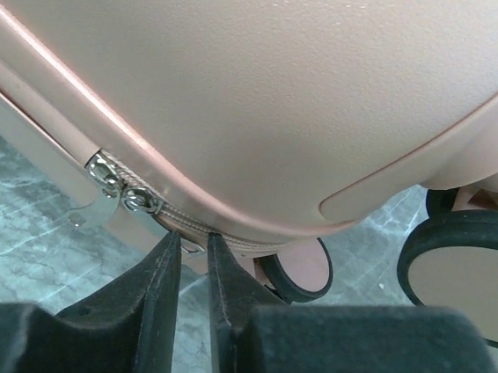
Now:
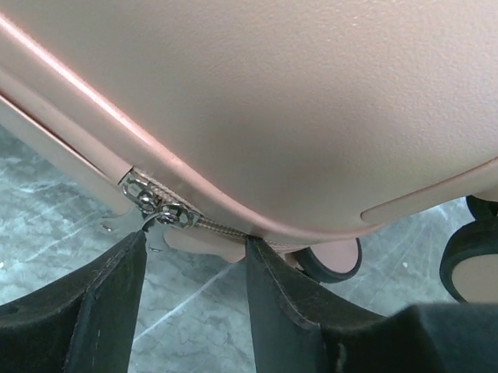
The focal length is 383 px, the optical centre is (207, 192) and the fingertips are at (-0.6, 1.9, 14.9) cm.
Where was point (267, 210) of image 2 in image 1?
[229, 198]
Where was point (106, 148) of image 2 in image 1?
[77, 129]
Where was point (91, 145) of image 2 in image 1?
[63, 127]
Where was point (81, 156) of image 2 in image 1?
[51, 137]
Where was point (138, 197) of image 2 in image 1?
[104, 179]
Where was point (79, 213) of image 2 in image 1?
[59, 211]
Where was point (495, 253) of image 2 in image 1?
[444, 246]
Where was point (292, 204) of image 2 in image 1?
[253, 193]
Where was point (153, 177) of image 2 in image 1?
[120, 160]
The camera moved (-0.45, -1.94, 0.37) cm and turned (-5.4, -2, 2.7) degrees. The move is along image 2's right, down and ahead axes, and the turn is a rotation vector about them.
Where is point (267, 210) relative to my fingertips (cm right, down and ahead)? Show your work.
Match in image 1: (229, 198)
Lens distortion: small
Without the rotation = (229, 198) rotated by (5.4, 2, -2.7) degrees = (242, 160)
Disparity in y = 160 − 210 = -50 px
Pixels from centre = 160 − 192 = -32 px
Depth = (focal length × move down − pixels from centre × move ahead) ÷ disparity = (383 × (-1.94) − (-32) × 0.37) ÷ (-50) = (-743.02 − (-11.84)) ÷ (-50) = -731.18 ÷ (-50) = 14.6 cm
Right of the camera = (x − centre x) × depth ÷ focal length = (267 − 207) × 14.6 ÷ 383 = 2.3 cm
Down from the camera = (y − centre y) × depth ÷ focal length = (210 − 192) × 14.6 ÷ 383 = 0.7 cm
Offset = (right, down, depth) − fingertips = (2.3, 0.7, 14.6) − (-0.6, 1.9, 14.9) = (2.9, -1.2, -0.3) cm
Is that point where the fingertips would close? maybe
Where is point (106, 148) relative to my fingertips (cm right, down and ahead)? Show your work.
Match in image 1: (77, 129)
Lens distortion: small
Without the rotation = (77, 129) rotated by (5.4, 2, -2.7) degrees = (86, 98)
Disparity in y = 98 − 148 = -50 px
Pixels from centre = 98 − 192 = -94 px
Depth = (focal length × move down − pixels from centre × move ahead) ÷ disparity = (383 × (-1.94) − (-94) × 0.37) ÷ (-50) = (-743.02 − (-34.78)) ÷ (-50) = -708.24 ÷ (-50) = 14.2 cm
Right of the camera = (x − centre x) × depth ÷ focal length = (106 − 207) × 14.2 ÷ 383 = -3.7 cm
Down from the camera = (y − centre y) × depth ÷ focal length = (148 − 192) × 14.2 ÷ 383 = -1.6 cm
Offset = (right, down, depth) − fingertips = (-3.7, -1.6, 14.2) − (-0.6, 1.9, 14.9) = (-3.1, -3.5, -0.7) cm
Is that point where the fingertips would close? no
